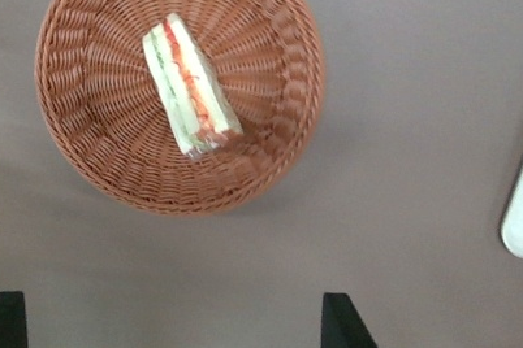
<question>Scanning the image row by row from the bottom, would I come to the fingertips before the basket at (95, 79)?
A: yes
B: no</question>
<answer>A: yes</answer>
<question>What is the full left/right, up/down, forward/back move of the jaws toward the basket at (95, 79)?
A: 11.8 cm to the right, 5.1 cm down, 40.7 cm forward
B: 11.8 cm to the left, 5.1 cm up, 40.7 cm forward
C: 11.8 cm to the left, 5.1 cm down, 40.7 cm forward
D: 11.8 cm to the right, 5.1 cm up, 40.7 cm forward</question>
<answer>B: 11.8 cm to the left, 5.1 cm up, 40.7 cm forward</answer>
